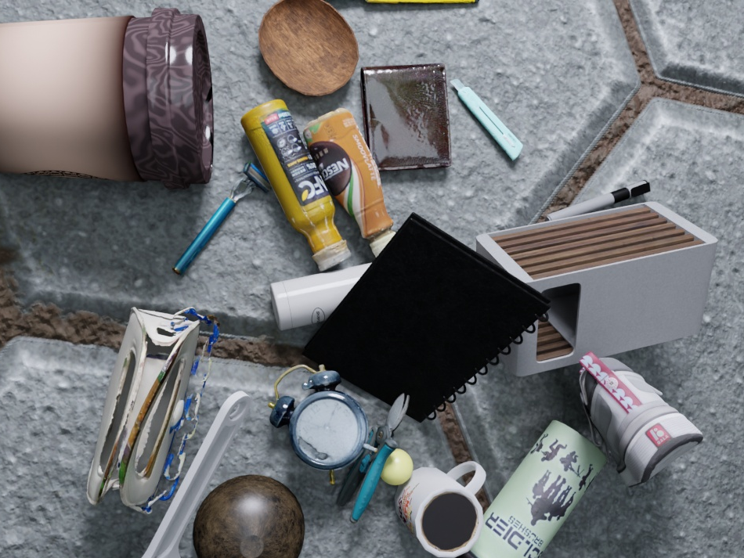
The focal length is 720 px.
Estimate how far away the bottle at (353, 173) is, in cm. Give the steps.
Edges: (321, 115), (385, 245)
Actual size across the line of sight ≈ 16.0 cm
Size in pixels = √((385 − 321)² + (245 − 115)²) = 145 px
Distance = focal length × actual size / size in pixels = 720 × 16.0 / 145 = 79.4 cm
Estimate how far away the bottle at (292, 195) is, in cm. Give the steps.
Edges: (258, 105), (337, 265)
Actual size across the line of sight ≈ 19.4 cm
Size in pixels = √((337 − 258)² + (265 − 105)²) = 178 px
Distance = focal length × actual size / size in pixels = 720 × 19.4 / 178 = 78.5 cm
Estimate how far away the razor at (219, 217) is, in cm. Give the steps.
Edges: (256, 166), (180, 275)
Actual size across the line of sight ≈ 14.5 cm
Size in pixels = √((256 − 180)² + (275 − 166)²) = 133 px
Distance = focal length × actual size / size in pixels = 720 × 14.5 / 133 = 78.5 cm
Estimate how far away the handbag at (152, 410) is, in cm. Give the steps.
Edges: (186, 307), (135, 510)
Actual size across the line of sight ≈ 19.7 cm
Size in pixels = √((186 − 135)² + (510 − 307)²) = 209 px
Distance = focal length × actual size / size in pixels = 720 × 19.7 / 209 = 67.9 cm
